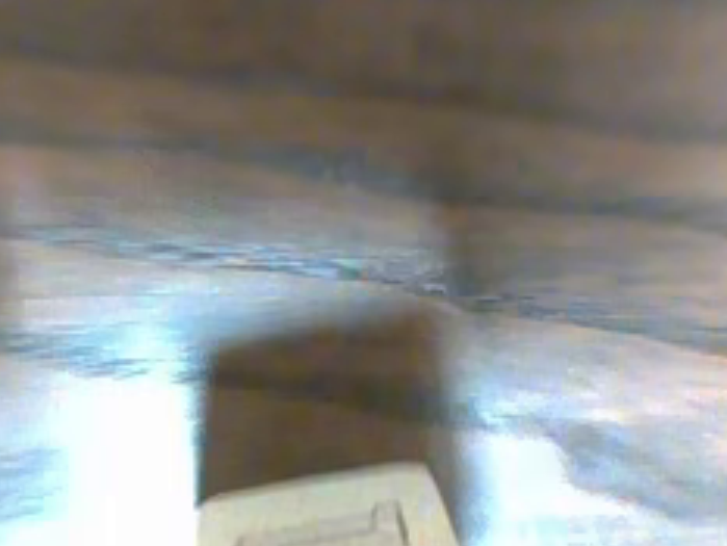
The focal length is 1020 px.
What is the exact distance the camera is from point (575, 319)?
121mm

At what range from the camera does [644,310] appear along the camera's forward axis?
121 mm

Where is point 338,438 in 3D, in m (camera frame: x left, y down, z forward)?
(0.003, 0.020, 0.122)

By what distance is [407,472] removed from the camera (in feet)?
0.400

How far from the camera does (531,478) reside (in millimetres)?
127

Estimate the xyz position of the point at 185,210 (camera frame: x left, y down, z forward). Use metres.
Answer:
(0.020, -0.007, 0.111)

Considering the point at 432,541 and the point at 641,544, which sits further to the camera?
the point at 641,544

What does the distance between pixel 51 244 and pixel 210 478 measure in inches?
1.35

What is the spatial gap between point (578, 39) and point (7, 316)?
70 millimetres

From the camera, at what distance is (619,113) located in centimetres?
11.4

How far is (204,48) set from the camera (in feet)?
0.346

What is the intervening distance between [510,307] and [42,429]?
0.056 m

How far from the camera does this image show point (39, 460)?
0.118 meters

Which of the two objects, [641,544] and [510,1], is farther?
[641,544]

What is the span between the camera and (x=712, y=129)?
0.116 metres

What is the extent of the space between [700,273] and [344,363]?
4.1 centimetres

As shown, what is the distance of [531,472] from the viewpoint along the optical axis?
0.415 ft

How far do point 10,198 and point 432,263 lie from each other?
0.047 m

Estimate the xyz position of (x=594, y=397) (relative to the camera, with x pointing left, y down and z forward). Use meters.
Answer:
(-0.027, 0.015, 0.124)
